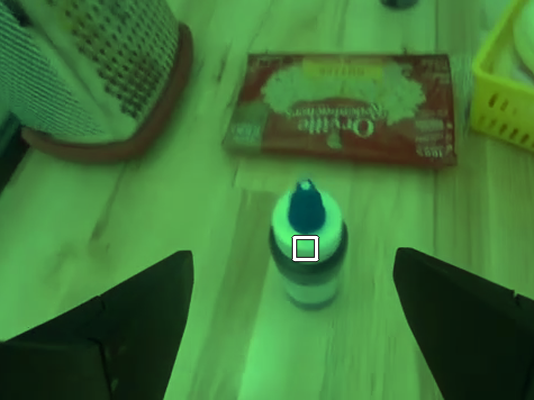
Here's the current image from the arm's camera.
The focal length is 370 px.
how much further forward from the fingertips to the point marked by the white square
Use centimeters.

2.7 centimetres

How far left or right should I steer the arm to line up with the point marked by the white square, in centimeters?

0.5 centimetres to the right

